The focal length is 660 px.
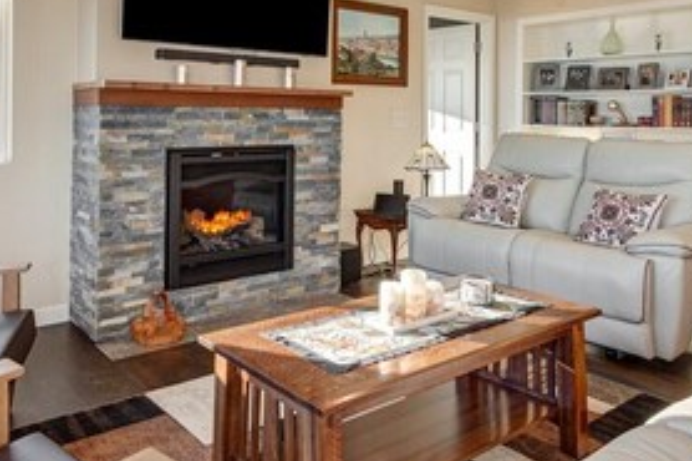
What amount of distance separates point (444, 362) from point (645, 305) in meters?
1.66

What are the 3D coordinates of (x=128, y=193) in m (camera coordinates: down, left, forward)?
(-0.23, 1.22, 3.63)

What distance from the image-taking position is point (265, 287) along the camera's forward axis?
4327 mm

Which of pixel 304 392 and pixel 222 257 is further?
pixel 222 257

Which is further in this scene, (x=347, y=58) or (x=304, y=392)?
(x=347, y=58)

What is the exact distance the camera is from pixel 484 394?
259 centimetres

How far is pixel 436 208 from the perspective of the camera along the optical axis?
14.4 feet

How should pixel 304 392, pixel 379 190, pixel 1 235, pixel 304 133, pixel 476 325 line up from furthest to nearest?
1. pixel 379 190
2. pixel 304 133
3. pixel 1 235
4. pixel 476 325
5. pixel 304 392

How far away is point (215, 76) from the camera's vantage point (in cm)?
398

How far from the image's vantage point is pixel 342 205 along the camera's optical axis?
5168mm

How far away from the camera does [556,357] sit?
2553 mm

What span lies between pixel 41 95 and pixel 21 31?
1.23 feet

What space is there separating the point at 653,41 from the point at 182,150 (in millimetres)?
4009

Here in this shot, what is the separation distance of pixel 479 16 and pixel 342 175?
2.17 metres

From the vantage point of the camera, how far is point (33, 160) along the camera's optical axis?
3.66 m

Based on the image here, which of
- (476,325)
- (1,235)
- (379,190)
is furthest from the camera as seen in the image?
(379,190)

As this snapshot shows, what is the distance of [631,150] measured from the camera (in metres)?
4.02

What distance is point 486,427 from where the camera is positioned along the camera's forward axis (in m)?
2.35

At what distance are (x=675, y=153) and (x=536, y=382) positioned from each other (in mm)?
1972

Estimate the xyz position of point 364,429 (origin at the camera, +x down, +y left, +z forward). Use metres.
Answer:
(0.62, -0.06, 2.30)

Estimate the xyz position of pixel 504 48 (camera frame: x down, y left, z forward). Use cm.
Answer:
(-174, -148, 601)

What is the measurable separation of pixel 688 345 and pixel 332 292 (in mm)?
2153

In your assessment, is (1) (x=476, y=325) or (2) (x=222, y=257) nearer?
(1) (x=476, y=325)
